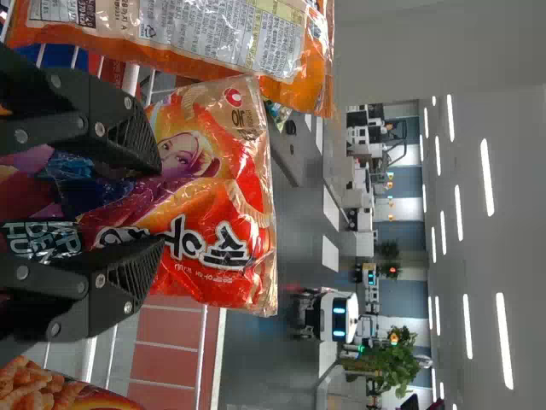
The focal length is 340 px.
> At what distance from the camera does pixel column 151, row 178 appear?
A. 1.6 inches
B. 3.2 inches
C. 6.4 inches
C
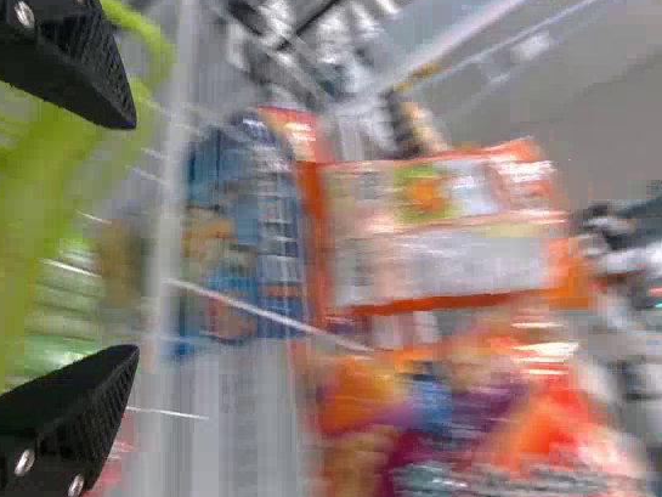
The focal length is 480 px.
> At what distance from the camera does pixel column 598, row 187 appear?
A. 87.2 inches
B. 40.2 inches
A
